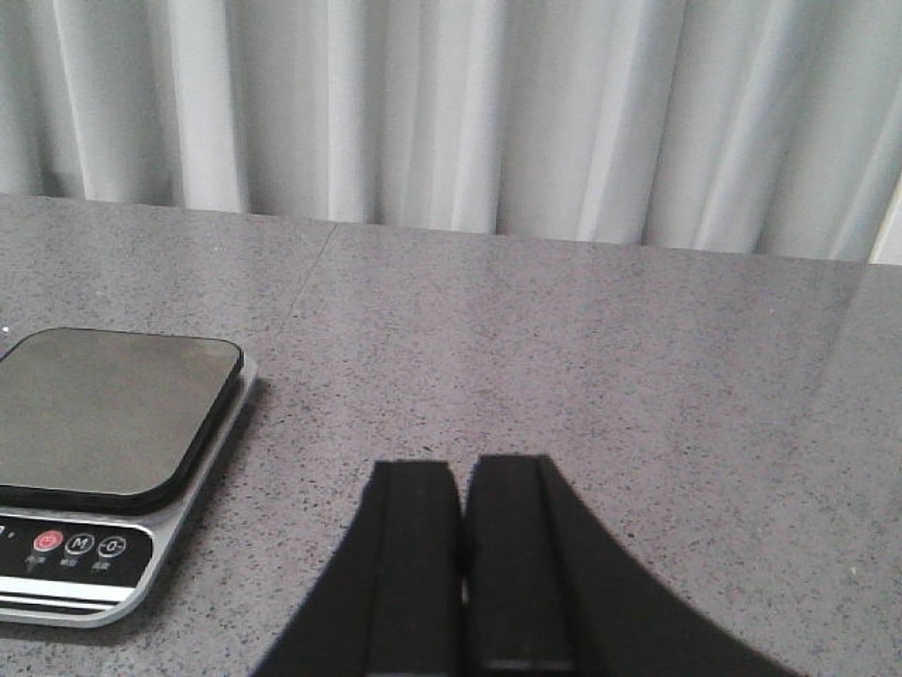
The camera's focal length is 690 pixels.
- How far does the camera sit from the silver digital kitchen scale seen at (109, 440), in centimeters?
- 35.9cm.
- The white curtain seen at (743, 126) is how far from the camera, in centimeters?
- 68.3cm.
